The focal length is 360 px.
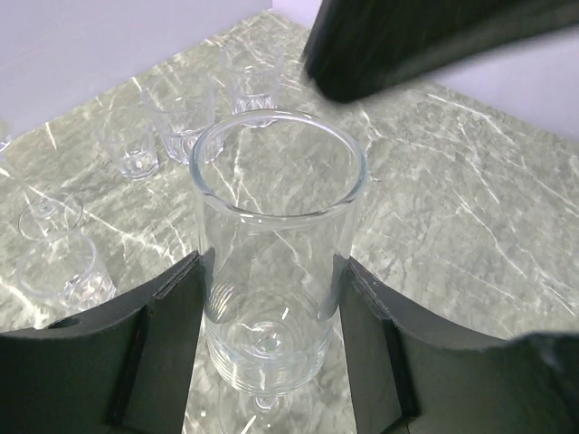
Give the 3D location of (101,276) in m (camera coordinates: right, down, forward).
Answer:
(-0.196, 0.060, 0.371)

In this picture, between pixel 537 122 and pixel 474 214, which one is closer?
pixel 474 214

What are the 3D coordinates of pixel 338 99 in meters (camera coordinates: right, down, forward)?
(0.009, -0.023, 0.066)

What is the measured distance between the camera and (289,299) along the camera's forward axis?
4.82 inches

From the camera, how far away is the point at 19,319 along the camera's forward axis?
1.120 feet

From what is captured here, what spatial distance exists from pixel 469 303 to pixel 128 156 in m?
0.450

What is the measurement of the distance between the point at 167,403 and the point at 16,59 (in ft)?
1.732

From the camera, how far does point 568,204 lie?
44.9 cm

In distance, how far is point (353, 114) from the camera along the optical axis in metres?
0.539

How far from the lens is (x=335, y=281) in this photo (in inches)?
5.03

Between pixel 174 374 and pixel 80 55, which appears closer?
pixel 174 374

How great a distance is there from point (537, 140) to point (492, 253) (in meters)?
0.236

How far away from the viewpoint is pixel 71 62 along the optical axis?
49.6 cm

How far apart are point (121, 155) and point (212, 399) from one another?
332mm

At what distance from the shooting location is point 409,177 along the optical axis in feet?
1.529

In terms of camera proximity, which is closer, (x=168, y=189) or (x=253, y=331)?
(x=253, y=331)

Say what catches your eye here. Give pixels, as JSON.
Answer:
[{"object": "clear stemmed glass", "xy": [276, 218]}]

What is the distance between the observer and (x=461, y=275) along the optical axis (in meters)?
0.385
